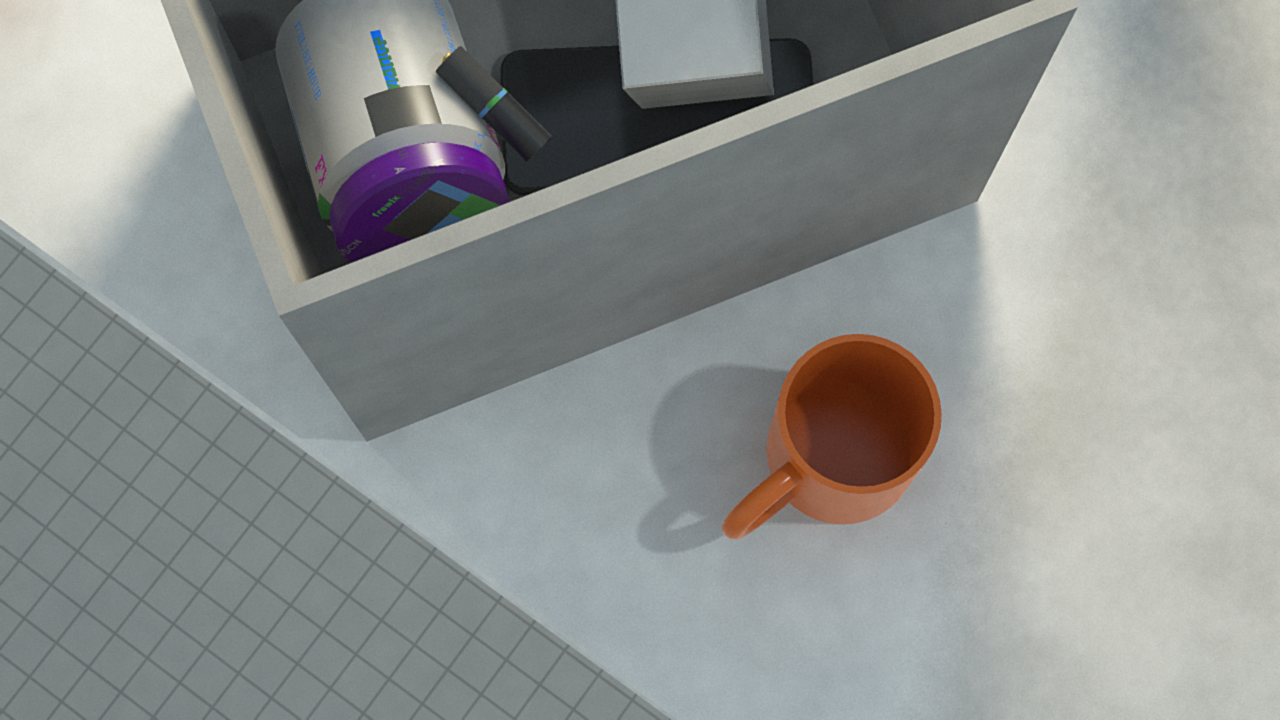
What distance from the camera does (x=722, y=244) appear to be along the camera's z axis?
817 mm

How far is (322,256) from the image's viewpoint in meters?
0.912

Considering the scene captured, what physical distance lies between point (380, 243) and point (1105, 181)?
1.147 ft

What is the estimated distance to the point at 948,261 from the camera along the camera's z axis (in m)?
0.913

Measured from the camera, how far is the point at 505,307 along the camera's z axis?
2.557 feet

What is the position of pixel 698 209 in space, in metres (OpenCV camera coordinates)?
(0.022, -0.057, 0.757)

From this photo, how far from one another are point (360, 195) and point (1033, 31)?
255mm

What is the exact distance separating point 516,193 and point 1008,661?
0.998 feet

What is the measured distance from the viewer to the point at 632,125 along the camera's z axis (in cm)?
91.7

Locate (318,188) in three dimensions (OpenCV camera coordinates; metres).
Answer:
(-0.124, -0.066, 0.772)

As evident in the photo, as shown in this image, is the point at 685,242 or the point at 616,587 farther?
the point at 616,587

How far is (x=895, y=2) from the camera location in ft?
2.938

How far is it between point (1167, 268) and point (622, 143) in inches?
10.06

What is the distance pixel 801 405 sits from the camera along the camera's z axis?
893 mm

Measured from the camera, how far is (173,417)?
5.505 feet

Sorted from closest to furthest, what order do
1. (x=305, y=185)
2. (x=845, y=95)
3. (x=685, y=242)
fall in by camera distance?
(x=845, y=95) → (x=685, y=242) → (x=305, y=185)

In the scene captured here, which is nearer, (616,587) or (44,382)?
(616,587)

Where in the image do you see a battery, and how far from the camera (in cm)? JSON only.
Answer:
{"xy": [493, 103], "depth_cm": 76.9}
